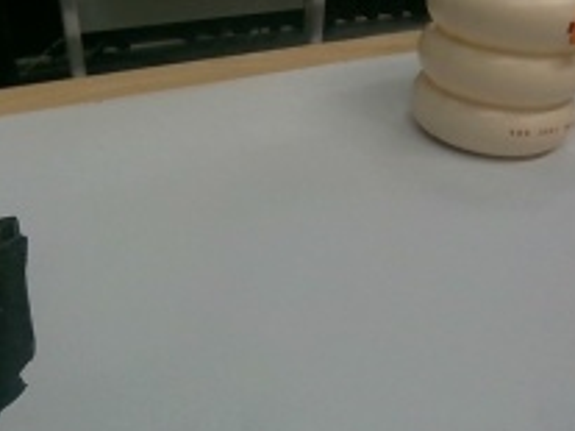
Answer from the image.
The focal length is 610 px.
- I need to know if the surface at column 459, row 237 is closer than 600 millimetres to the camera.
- Yes.
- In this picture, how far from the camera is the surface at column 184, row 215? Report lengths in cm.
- 30.6 centimetres.
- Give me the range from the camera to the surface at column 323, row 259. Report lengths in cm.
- 28.1 centimetres.
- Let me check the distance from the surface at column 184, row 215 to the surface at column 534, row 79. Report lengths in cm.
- 20.4 centimetres.
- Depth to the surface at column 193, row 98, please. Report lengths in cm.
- 42.4 centimetres.
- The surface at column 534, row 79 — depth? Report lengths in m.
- 0.334 metres.
